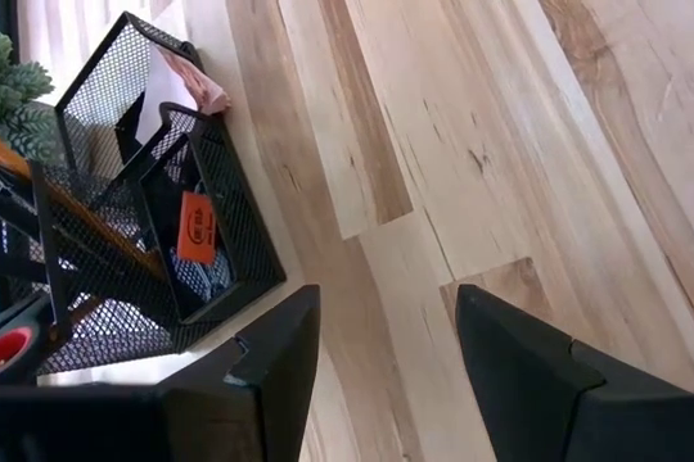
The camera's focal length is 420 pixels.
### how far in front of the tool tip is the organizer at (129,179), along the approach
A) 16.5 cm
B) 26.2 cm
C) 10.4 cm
A) 16.5 cm

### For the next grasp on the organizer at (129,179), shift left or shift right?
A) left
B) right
A) left

